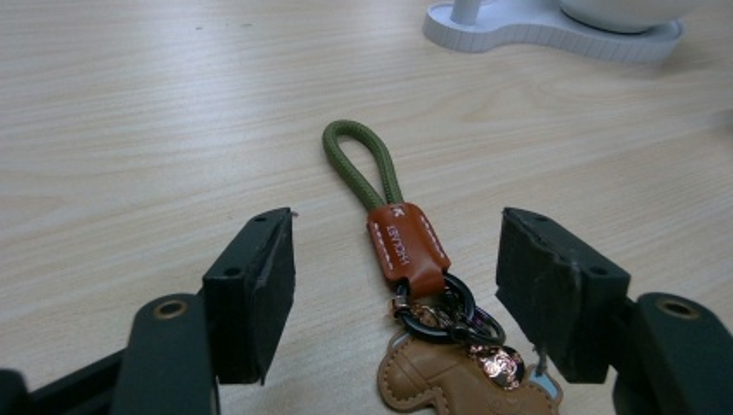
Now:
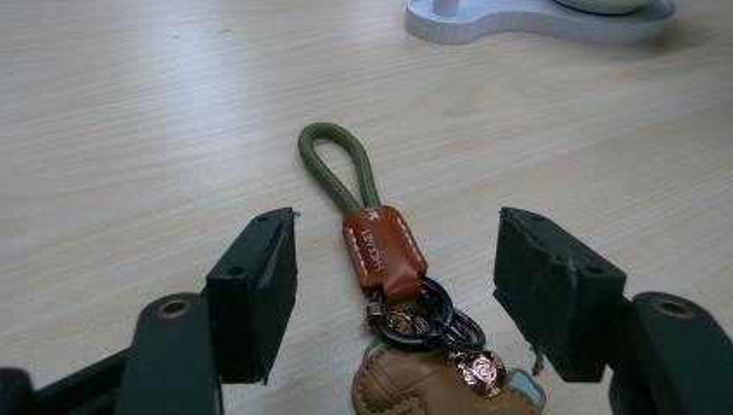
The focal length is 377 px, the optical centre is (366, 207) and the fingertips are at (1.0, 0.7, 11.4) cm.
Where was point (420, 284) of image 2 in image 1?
[444, 280]
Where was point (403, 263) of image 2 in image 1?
[427, 259]
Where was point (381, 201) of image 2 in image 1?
[404, 199]
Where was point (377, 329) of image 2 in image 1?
[402, 320]
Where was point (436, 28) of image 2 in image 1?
[455, 35]
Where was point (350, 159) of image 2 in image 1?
[372, 158]
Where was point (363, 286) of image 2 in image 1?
[388, 279]
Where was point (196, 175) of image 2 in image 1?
[221, 164]
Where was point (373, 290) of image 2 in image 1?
[398, 283]
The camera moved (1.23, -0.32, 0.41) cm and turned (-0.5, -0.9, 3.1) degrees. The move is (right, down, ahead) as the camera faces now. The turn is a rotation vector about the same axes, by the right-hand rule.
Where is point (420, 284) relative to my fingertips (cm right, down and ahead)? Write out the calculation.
Match in image 1: (444, 280)
Lens distortion: small
Without the rotation = (444, 280) rotated by (0.5, 0.9, -3.1) degrees = (454, 272)
Shift in x = 454 - 420 = 34 px
Pixels from centre = 454 - 366 = 88 px
Depth = (focal length · move right - pixels from centre · move ahead) / shift = (377 · 1.23 - 88 · 0.41) / 34 = (463.71 - 36.08) / 34 = 427.63 / 34 = 12.6 cm
Right of the camera = (x - centre x) · depth / focal length = (420 - 366) · 12.6 / 377 = 1.8 cm
Down from the camera = (y - centre y) · depth / focal length = (284 - 207) · 12.6 / 377 = 2.6 cm
Offset = (right, down, depth) - fingertips = (1.8, 2.6, 12.6) - (1.0, 0.7, 11.4) = (0.8, 1.9, 1.2) cm
Would the fingertips close on that exact spot? no
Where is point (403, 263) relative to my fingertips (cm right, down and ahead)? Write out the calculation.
Match in image 1: (427, 259)
Lens distortion: small
Without the rotation = (427, 259) rotated by (0.5, 0.9, -3.1) degrees = (436, 252)
Shift in x = 436 - 403 = 33 px
Pixels from centre = 436 - 366 = 70 px
Depth = (focal length · move right - pixels from centre · move ahead) / shift = (377 · 1.23 - 70 · 0.41) / 33 = (463.71 - 28.7) / 33 = 435.01 / 33 = 13.2 cm
Right of the camera = (x - centre x) · depth / focal length = (403 - 366) · 13.2 / 377 = 1.3 cm
Down from the camera = (y - centre y) · depth / focal length = (263 - 207) · 13.2 / 377 = 2.0 cm
Offset = (right, down, depth) - fingertips = (1.3, 2.0, 13.2) - (1.0, 0.7, 11.4) = (0.3, 1.3, 1.8) cm
Would the fingertips close on that exact spot? maybe
